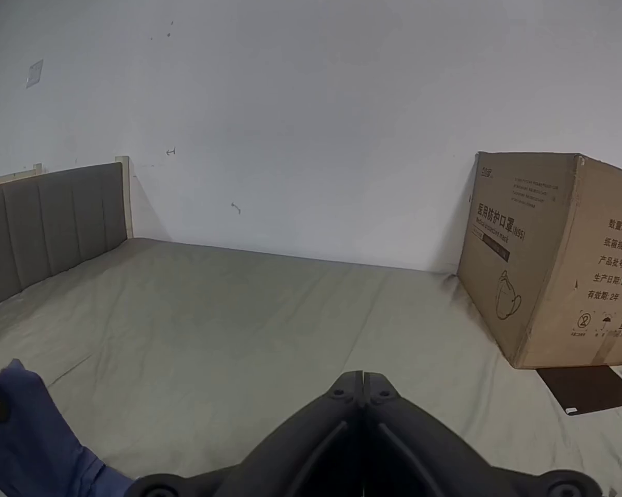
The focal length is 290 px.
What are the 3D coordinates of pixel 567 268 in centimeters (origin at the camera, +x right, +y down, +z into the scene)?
(51.2, 4.0, 43.9)

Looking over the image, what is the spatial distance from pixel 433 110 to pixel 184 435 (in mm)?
1166

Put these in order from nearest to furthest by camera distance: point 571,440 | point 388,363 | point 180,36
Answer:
point 571,440 → point 388,363 → point 180,36

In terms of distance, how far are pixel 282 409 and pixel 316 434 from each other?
438 millimetres

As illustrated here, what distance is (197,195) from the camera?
47.63 inches

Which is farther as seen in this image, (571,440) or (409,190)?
(409,190)

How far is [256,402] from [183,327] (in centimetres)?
29.3

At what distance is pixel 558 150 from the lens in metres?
0.86

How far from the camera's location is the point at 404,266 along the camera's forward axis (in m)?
1.14

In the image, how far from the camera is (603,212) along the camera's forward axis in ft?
1.27

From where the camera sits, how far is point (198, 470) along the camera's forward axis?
32.0 centimetres

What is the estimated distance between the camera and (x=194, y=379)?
0.50 metres

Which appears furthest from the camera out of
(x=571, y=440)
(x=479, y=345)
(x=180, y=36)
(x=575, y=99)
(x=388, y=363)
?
(x=180, y=36)

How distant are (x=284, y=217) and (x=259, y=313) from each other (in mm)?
513

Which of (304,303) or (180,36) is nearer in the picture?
(304,303)

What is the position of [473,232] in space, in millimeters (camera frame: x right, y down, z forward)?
(582, -60, 953)

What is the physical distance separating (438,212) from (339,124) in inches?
19.81

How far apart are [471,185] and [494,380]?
2.492 feet

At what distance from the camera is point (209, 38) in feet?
3.28

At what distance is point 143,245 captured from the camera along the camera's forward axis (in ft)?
3.94

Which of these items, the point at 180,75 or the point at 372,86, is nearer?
the point at 372,86

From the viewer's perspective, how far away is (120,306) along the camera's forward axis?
70.7 cm

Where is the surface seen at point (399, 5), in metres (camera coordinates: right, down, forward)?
(0.290, -0.920, 0.832)
